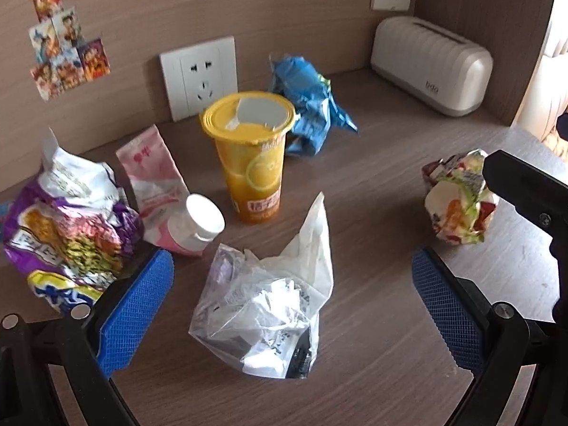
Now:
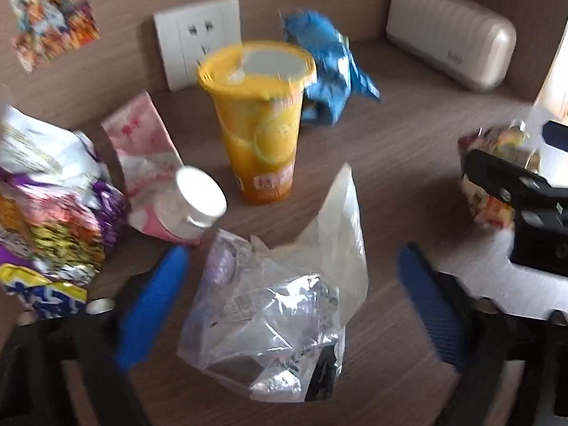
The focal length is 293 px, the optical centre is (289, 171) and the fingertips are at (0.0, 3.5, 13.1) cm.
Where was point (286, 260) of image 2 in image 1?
[272, 268]
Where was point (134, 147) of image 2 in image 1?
[144, 173]
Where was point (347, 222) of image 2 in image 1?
[317, 238]
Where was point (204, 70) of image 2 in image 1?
[206, 116]
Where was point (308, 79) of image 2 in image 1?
[289, 126]
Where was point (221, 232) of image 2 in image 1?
[221, 246]
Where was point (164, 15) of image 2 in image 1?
[168, 54]
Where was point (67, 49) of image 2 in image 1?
[81, 81]
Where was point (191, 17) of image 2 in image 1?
[192, 56]
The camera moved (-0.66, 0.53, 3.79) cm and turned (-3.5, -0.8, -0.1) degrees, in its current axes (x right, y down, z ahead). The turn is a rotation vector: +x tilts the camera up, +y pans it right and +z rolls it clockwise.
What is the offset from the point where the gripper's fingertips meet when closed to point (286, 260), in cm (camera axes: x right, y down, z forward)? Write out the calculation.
Same point in image 1: (272, 268)
Lens distortion: too large to triangulate
Depth ≈ 10.9 cm
Right of the camera = (x - centre x) × depth / focal length = (286 - 289) × 10.9 / 293 = -0.1 cm
Down from the camera = (y - centre y) × depth / focal length = (260 - 171) × 10.9 / 293 = 3.3 cm
Offset = (right, down, depth) - fingertips = (-0.1, 3.3, 10.9) - (0.0, 3.5, 13.1) = (-0.1, -0.2, -2.2) cm
Between the fingers? yes
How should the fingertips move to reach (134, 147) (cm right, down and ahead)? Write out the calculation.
Same point in image 1: (144, 173)
Lens distortion: too large to triangulate
Depth ≈ 20.5 cm
Right of the camera ≈ -12.2 cm
Down from the camera ≈ -1.9 cm
Offset = (right, down, depth) - fingertips = (-12.2, -1.9, 20.5) - (0.0, 3.5, 13.1) = (-12.2, -5.4, 7.4) cm
Between the fingers? no
